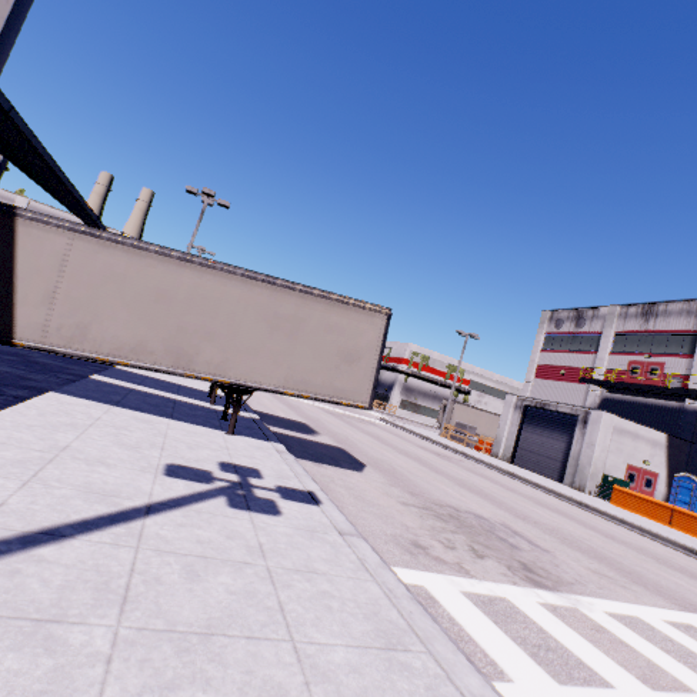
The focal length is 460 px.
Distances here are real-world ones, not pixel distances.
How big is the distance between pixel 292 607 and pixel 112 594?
1.45 metres

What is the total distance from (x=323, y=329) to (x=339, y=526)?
6.10 m

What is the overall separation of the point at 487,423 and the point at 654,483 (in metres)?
21.8

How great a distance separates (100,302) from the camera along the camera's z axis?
10359 mm

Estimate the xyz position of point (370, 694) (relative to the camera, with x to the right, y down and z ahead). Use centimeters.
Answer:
(17, 240, 327)

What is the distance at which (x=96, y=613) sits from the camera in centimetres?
334

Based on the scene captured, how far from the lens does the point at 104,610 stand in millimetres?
3395

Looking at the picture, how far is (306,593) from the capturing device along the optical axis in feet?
14.7

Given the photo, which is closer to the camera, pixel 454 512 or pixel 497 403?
pixel 454 512

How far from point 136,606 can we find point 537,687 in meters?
3.80

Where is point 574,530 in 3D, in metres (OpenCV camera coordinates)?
(7.10, 5.67, 14.10)

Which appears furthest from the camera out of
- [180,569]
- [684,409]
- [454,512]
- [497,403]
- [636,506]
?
[497,403]

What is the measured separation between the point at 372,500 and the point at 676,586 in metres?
7.53

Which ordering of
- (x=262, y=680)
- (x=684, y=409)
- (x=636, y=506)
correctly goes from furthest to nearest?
(x=684, y=409) > (x=636, y=506) > (x=262, y=680)

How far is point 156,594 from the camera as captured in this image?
3.76 metres

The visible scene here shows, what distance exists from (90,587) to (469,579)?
5332 millimetres

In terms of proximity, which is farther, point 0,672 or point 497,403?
point 497,403

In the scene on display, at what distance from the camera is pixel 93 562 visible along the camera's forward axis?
13.1ft

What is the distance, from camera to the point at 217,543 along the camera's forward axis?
16.5 feet

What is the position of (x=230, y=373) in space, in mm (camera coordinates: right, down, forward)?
(-2813, 585, 11271)

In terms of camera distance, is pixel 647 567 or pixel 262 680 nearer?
pixel 262 680

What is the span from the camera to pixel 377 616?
14.5 feet

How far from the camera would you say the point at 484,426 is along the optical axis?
4935cm
